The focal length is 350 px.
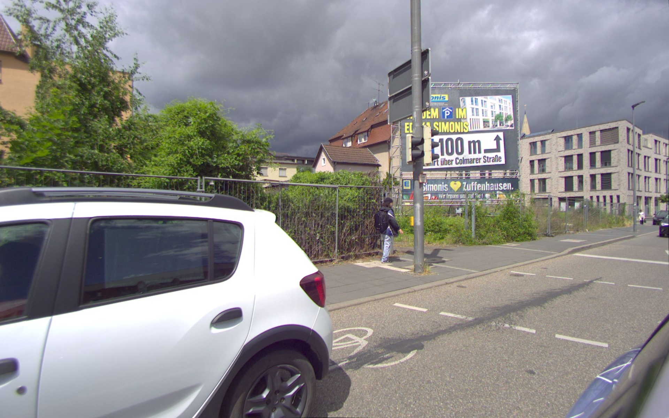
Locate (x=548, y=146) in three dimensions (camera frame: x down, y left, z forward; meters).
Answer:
(-9.98, -38.56, 60.87)

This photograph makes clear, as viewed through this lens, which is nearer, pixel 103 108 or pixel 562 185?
pixel 103 108

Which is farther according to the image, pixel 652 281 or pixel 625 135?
pixel 625 135

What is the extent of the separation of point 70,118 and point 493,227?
556 inches

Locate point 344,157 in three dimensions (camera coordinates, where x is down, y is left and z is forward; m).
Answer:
(-3.88, -1.20, 29.29)

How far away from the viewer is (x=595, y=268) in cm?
857

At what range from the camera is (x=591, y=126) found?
55037 mm

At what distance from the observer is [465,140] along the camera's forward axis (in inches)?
676

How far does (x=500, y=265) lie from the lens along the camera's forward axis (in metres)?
8.47

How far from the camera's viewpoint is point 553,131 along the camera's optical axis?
60.1m

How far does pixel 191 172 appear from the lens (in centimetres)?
747

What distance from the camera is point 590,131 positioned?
55247 mm

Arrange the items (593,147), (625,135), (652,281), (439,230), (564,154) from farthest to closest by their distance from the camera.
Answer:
1. (564,154)
2. (593,147)
3. (625,135)
4. (439,230)
5. (652,281)

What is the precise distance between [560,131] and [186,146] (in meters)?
67.7

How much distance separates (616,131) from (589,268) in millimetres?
58633

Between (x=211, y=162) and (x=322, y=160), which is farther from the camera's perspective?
(x=322, y=160)

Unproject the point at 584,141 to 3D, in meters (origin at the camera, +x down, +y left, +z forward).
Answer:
(-9.80, -41.13, 55.85)

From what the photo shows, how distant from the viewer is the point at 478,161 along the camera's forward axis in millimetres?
17248

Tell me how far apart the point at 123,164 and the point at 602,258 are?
13.2m

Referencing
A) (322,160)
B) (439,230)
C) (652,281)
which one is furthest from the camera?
(322,160)

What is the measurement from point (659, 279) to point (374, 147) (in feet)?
107

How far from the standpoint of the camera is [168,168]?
7366mm

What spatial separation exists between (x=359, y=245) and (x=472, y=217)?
6.33 metres
